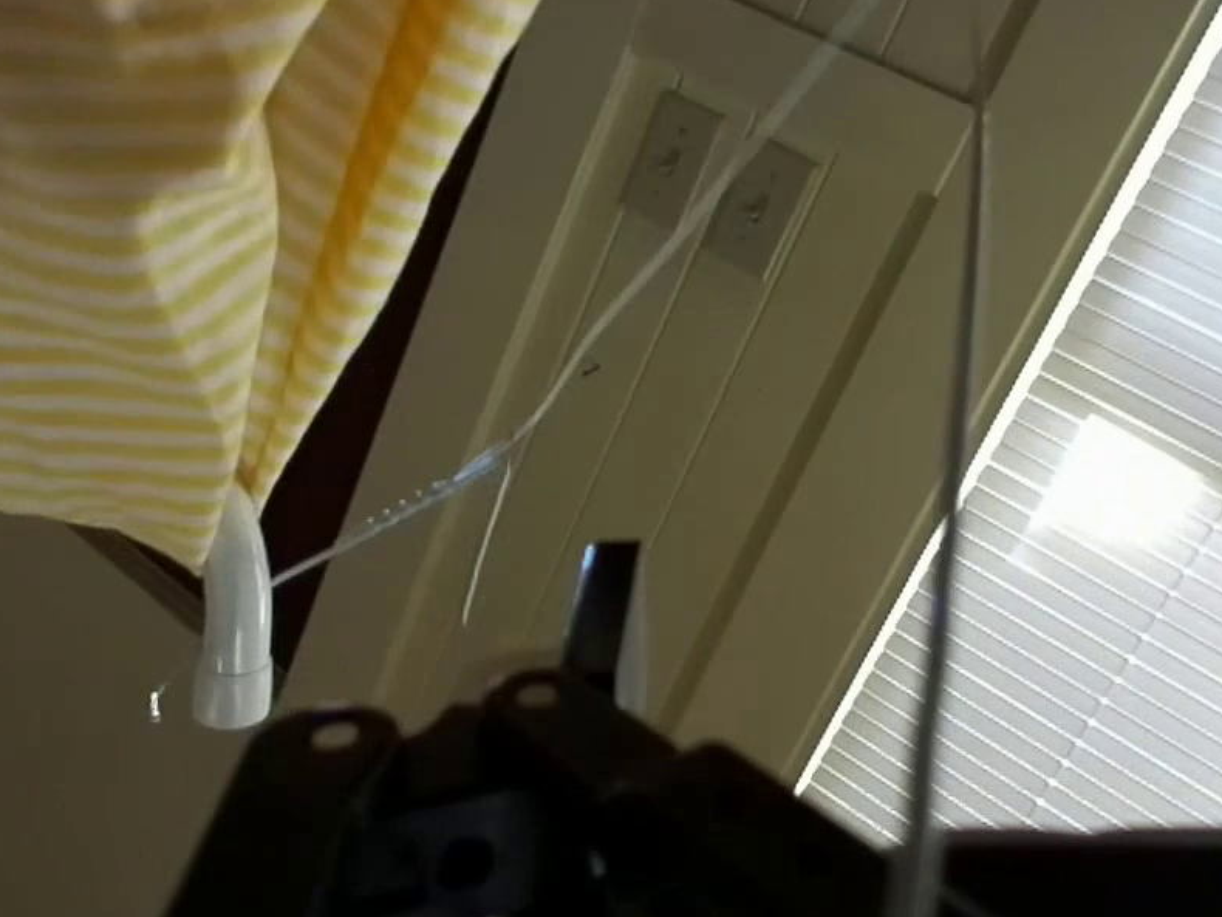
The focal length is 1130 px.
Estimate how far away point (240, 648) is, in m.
0.289
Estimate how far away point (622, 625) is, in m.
0.131
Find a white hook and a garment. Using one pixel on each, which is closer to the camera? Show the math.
White hook: pixel (228, 645), depth ≈ 28.8 cm
Garment: pixel (273, 150), depth ≈ 24.1 cm
Comparison: 24.1 < 28.8
Answer: garment
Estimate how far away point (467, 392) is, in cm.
113.1
